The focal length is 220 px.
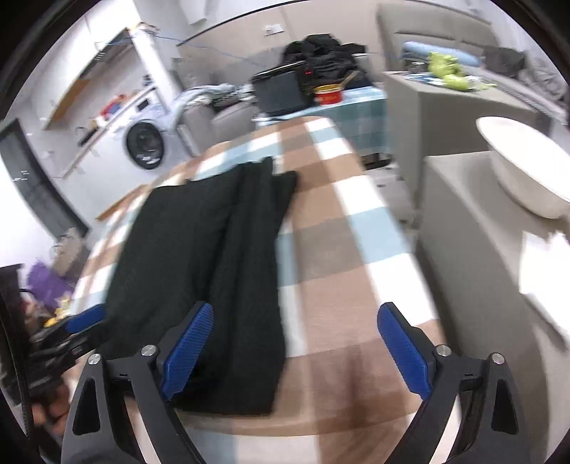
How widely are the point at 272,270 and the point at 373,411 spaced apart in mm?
153

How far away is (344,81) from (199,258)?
0.871 meters

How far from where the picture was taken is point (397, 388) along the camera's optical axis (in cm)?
11.8

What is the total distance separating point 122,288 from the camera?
251 millimetres

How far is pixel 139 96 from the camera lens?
3.768 feet

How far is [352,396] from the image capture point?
12.5cm

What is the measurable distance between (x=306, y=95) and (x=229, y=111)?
0.812 meters

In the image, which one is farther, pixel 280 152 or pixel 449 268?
pixel 280 152

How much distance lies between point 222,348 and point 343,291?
115 millimetres

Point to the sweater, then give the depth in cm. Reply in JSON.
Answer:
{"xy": [214, 257], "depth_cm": 23.2}

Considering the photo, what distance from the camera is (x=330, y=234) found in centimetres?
22.2

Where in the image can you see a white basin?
[524, 168]

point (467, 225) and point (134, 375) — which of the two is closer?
point (134, 375)

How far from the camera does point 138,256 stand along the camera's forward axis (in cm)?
28.4

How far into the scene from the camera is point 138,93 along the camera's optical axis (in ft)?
3.689

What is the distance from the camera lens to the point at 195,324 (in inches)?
3.56

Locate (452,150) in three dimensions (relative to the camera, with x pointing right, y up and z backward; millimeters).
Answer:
(423, 254, -426)

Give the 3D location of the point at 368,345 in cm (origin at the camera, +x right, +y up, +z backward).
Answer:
(5.6, -7.4, -14.5)

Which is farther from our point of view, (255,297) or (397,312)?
(255,297)

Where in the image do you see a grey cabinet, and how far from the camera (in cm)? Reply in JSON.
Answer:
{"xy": [481, 221], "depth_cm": 11.9}
